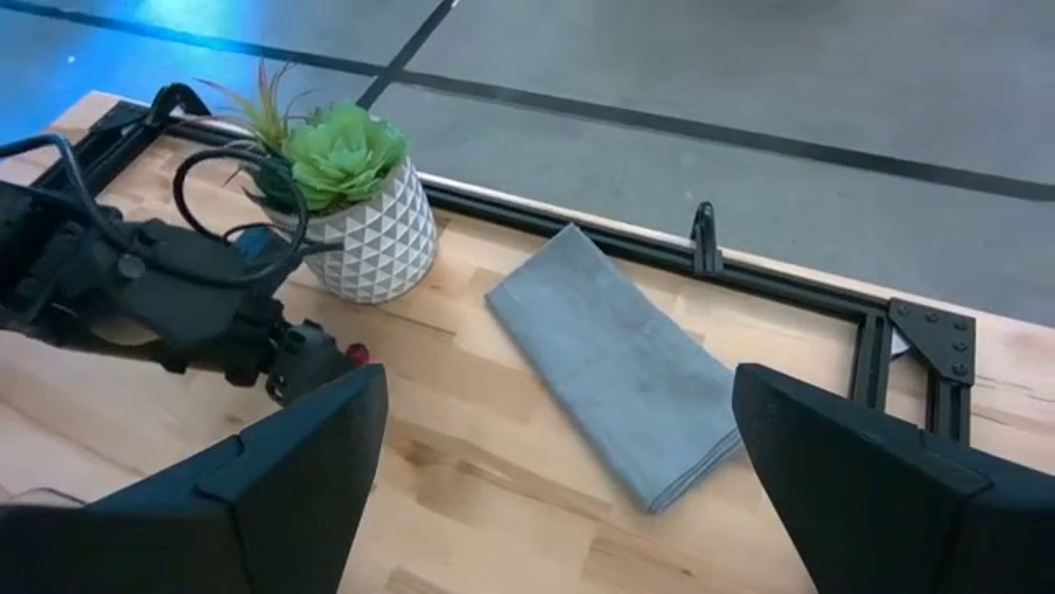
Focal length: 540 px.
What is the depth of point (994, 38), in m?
1.88
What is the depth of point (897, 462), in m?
0.07
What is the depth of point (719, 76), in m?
1.93
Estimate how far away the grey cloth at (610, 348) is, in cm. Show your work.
Actual size ≈ 23.7 cm
Opposite edges: (533, 257), (711, 469)
Apparent size = sqrt((711 - 533)^2 + (469 - 257)^2) = 277 px
Distance from the camera = focal length * actual size / apparent size = 540 * 23.7 / 277 = 46.2 cm
